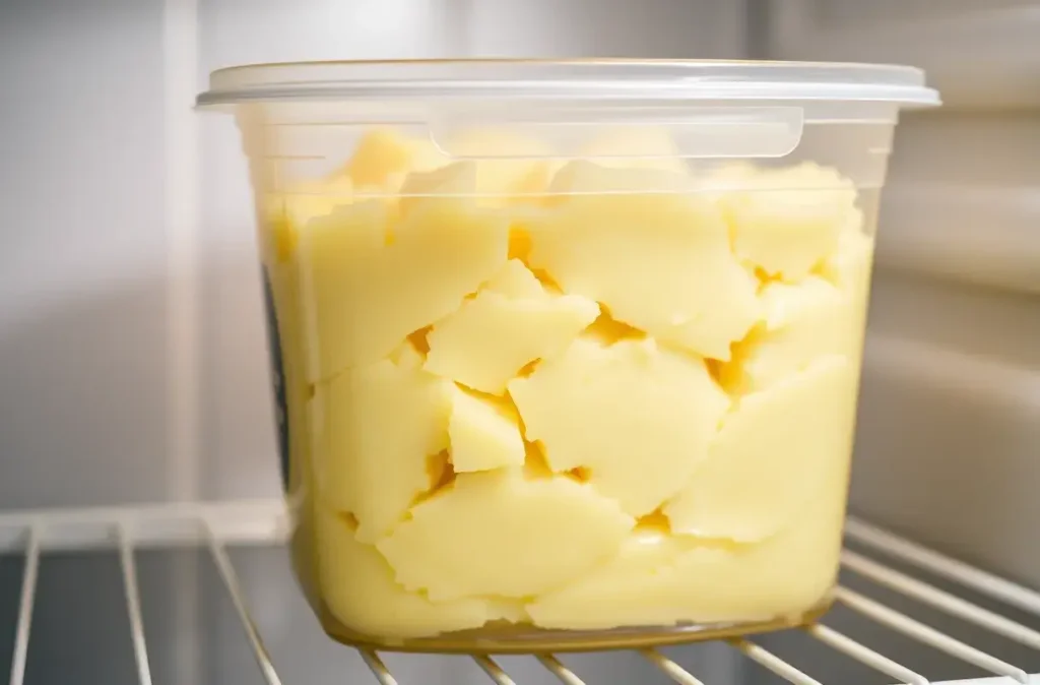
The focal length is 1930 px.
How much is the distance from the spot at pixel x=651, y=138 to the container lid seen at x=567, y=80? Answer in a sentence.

The distance of the spot at pixel x=651, y=138 from the container lid seen at x=567, y=80 is about 25 millimeters.

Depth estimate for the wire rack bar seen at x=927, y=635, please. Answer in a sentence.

Along the camera's viewing axis, the wire rack bar seen at x=927, y=635 is 448 millimeters out.

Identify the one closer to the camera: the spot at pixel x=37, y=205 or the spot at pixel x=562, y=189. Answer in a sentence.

Comparing how far the spot at pixel x=37, y=205 and the spot at pixel x=562, y=189 are from the camera, the nearer is the spot at pixel x=562, y=189.

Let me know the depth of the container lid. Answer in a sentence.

The camera sees the container lid at a depth of 412 millimeters.

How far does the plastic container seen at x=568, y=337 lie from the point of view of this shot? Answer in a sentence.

The distance from the camera to the plastic container seen at x=568, y=337 is 423 millimeters.

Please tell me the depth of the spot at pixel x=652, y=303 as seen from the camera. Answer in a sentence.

Looking through the camera, the spot at pixel x=652, y=303 is about 425 millimeters away.

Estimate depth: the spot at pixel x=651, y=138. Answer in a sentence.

Along the camera's viewing axis, the spot at pixel x=651, y=138 is 424 millimeters out.

